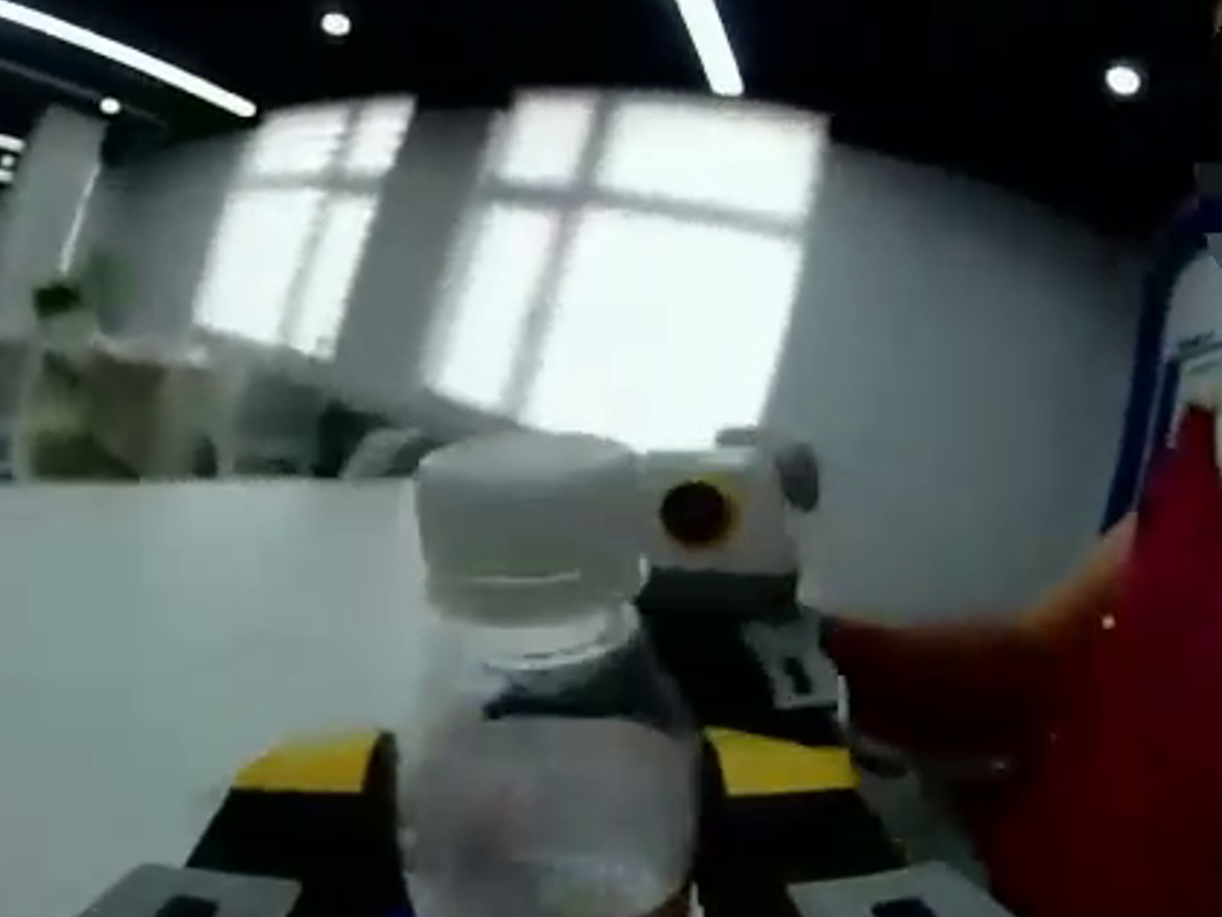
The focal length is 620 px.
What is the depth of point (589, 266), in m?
2.78
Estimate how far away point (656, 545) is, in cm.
22.1
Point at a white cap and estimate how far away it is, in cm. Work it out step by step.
Position in the image: (528, 516)
Edge pixels: (420, 526), (644, 526)
Apparent size = 644 - 420 = 224 px
Actual size ≈ 3.1 cm
Depth = focal length · actual size / apparent size = 620 · 3.1 / 224 = 8.6 cm
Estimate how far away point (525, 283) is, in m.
2.92
